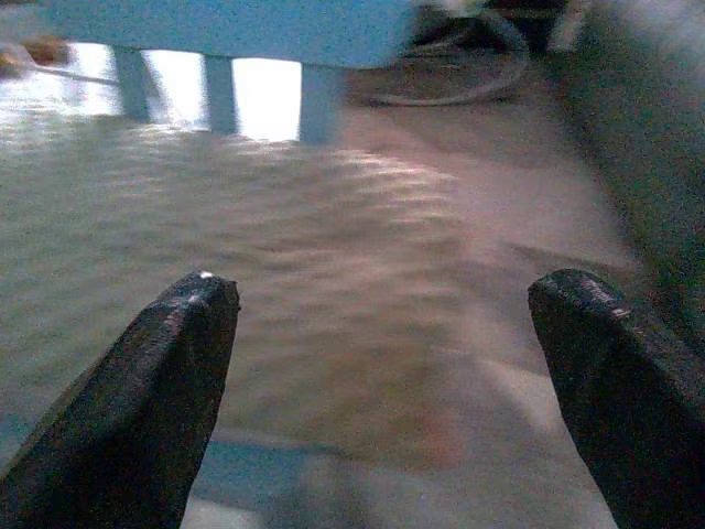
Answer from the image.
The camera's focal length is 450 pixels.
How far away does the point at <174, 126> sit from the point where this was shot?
approximately 15.1 inches
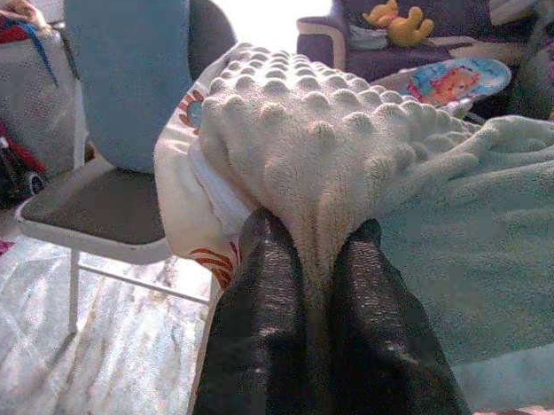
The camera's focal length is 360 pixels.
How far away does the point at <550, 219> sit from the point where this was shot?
approximately 4.2 inches
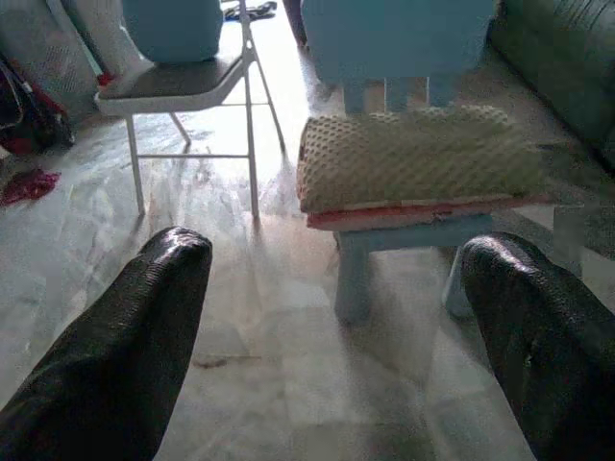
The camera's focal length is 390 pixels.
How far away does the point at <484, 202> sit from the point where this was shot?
approximately 26.1 inches
